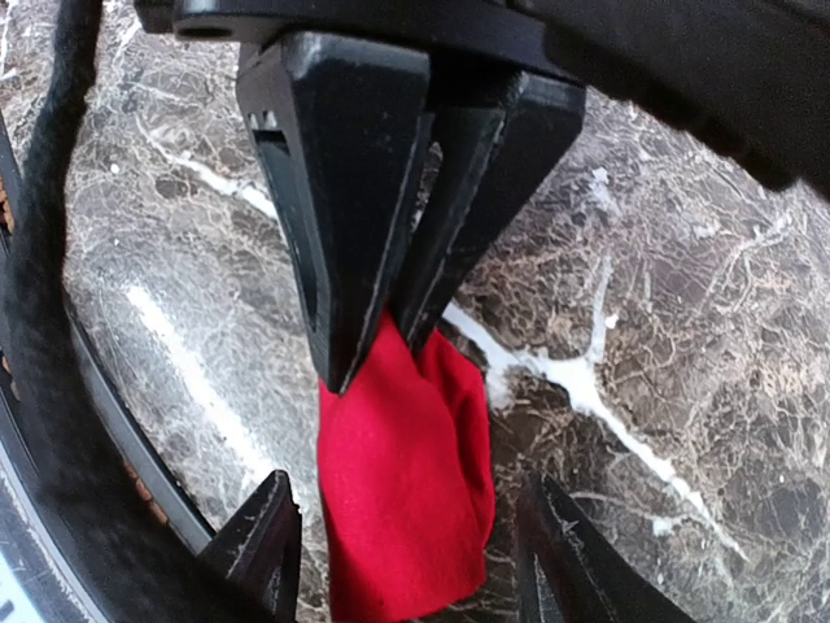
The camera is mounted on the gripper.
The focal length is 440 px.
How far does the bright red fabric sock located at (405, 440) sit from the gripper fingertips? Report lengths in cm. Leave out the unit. 1.0
